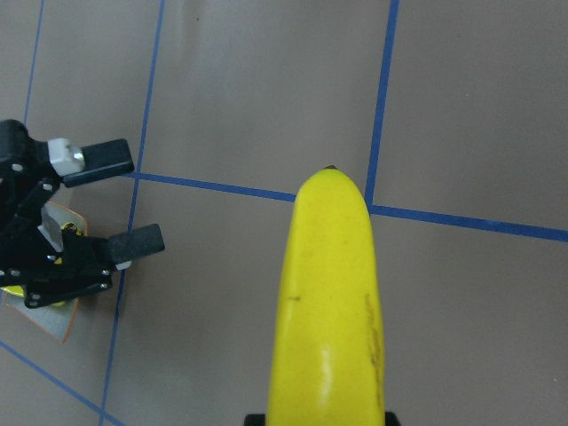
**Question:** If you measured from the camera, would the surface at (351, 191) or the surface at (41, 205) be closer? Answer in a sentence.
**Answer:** The surface at (351, 191) is closer.

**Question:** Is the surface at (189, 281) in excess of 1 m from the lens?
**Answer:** No.

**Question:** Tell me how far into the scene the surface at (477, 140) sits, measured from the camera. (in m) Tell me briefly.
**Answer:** Roughly 0.402 m from the viewpoint.

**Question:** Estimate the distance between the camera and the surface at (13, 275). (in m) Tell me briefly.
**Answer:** Around 0.257 m.

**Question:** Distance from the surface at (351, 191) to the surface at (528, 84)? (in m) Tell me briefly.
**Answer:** Looks like 0.306 m.

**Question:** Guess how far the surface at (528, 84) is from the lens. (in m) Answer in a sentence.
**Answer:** The depth is 0.381 m.

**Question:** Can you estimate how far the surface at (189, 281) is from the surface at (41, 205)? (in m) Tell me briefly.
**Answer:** Somewhere around 0.386 m.

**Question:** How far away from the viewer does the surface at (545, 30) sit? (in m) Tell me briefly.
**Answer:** Somewhere near 0.376 m.

